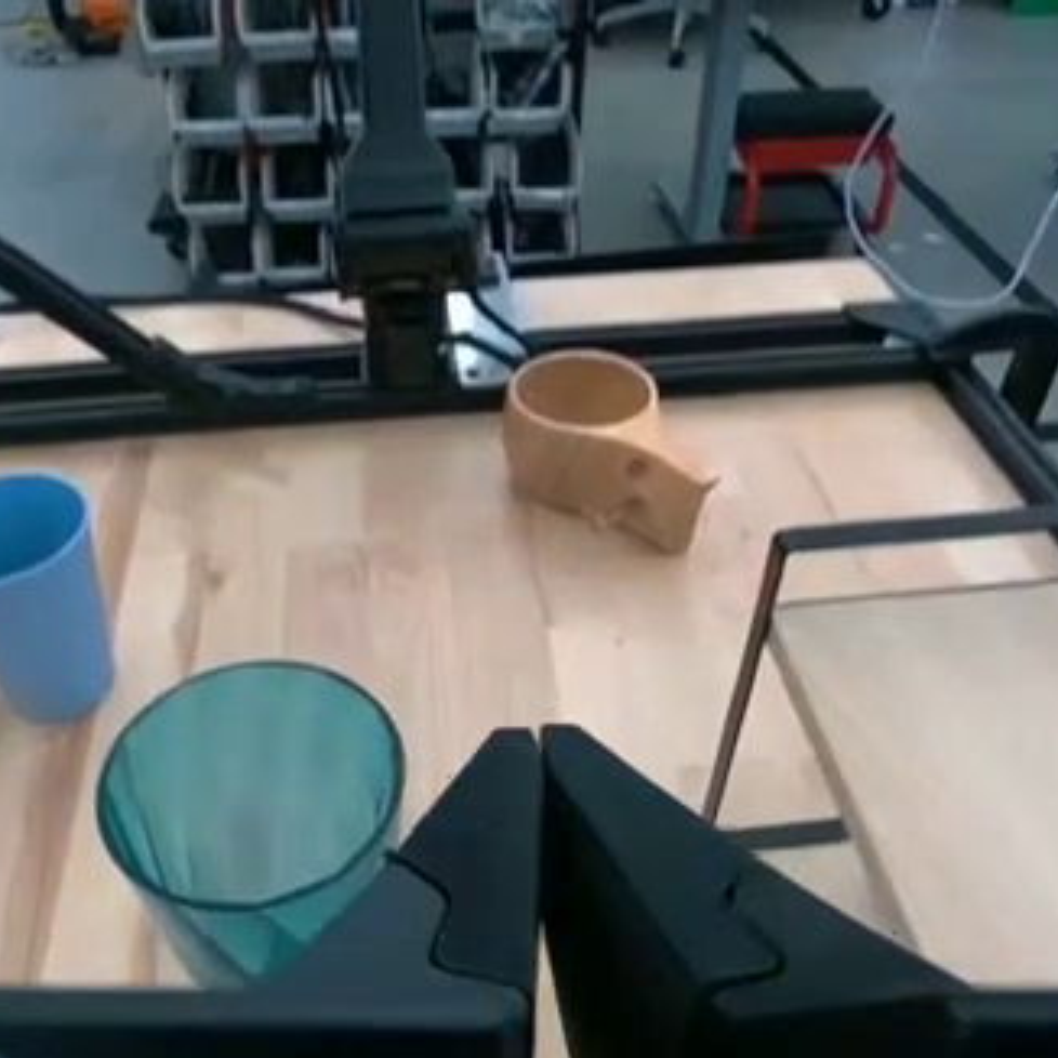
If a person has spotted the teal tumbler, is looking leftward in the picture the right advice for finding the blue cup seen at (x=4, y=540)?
Yes
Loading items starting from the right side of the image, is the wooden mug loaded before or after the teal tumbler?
Before
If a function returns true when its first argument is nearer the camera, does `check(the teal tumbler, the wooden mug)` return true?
Yes
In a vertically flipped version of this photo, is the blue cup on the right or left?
Left
